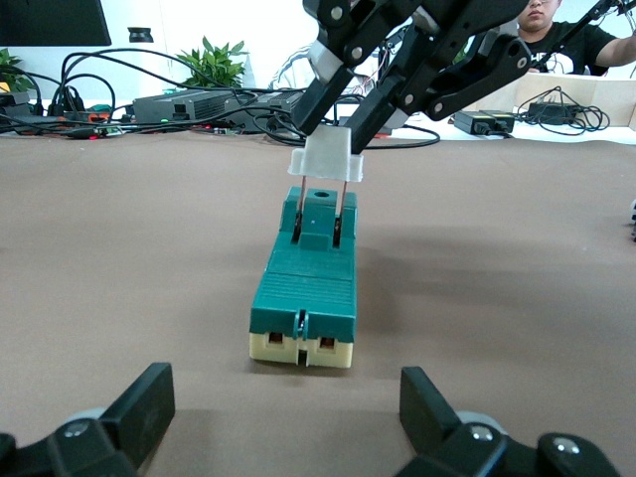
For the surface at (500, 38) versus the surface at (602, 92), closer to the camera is the surface at (500, 38).
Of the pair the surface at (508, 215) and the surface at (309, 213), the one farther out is the surface at (508, 215).
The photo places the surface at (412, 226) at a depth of 12.1 in.
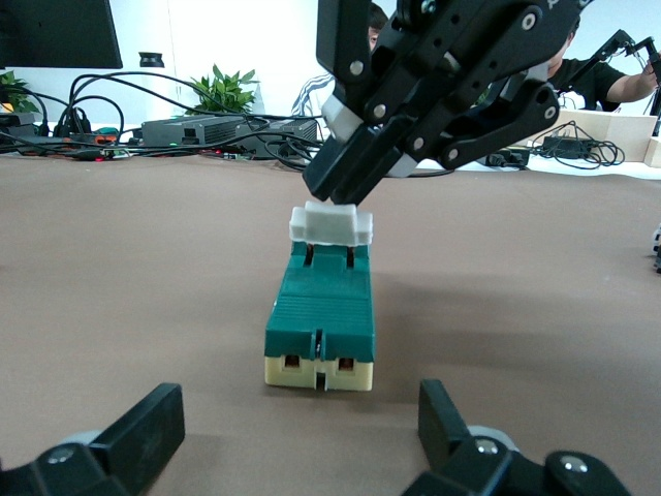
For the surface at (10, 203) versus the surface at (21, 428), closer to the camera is the surface at (21, 428).
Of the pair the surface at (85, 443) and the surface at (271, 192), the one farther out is the surface at (271, 192).
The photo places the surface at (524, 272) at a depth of 11.0 in.
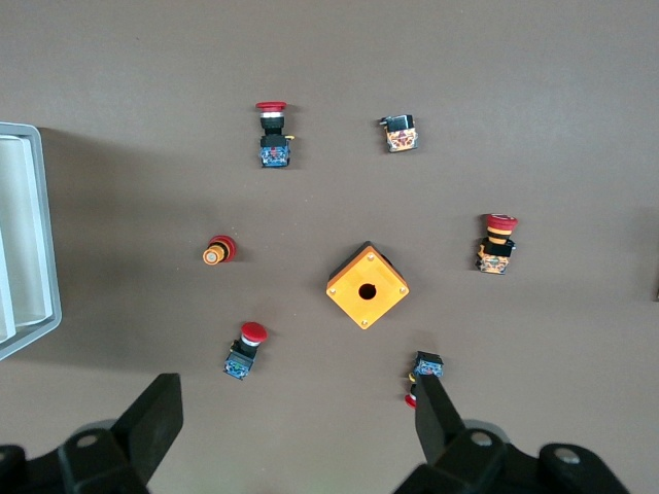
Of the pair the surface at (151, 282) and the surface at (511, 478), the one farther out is the surface at (151, 282).
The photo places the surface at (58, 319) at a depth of 22.7 in.
